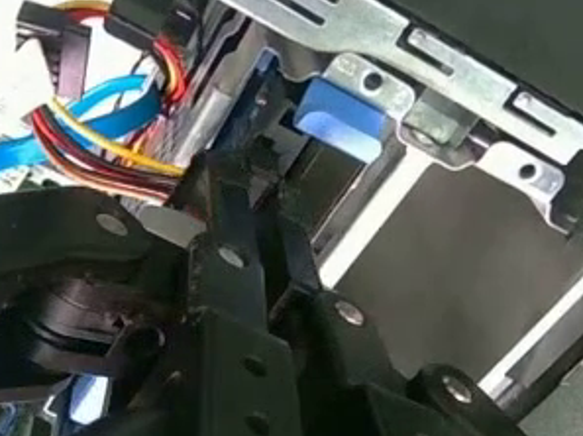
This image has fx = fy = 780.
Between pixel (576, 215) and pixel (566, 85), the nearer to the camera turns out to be pixel (566, 85).
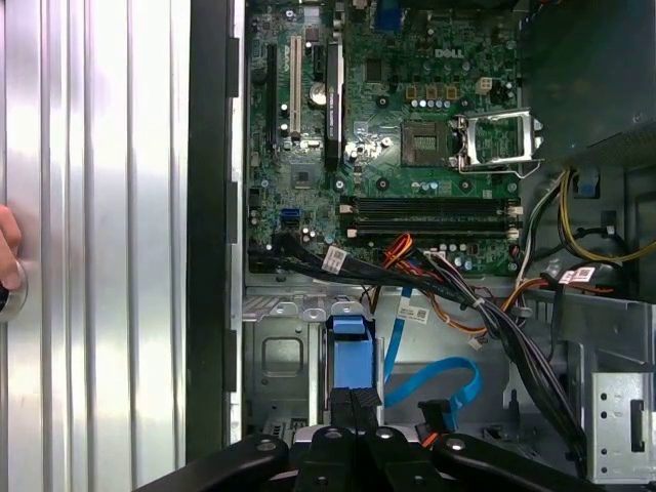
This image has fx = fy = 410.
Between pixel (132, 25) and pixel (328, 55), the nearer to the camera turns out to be pixel (328, 55).
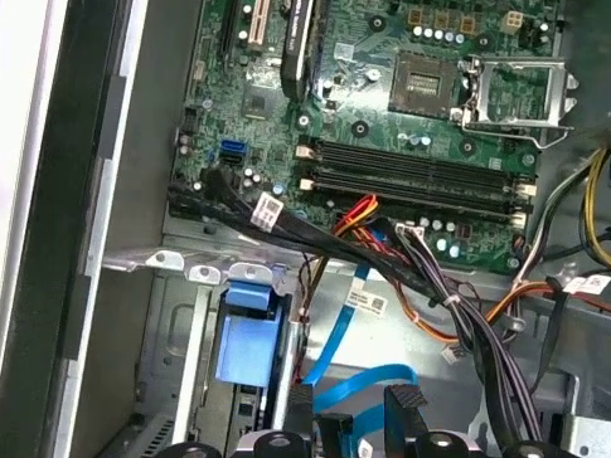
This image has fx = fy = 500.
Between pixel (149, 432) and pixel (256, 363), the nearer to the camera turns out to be pixel (256, 363).
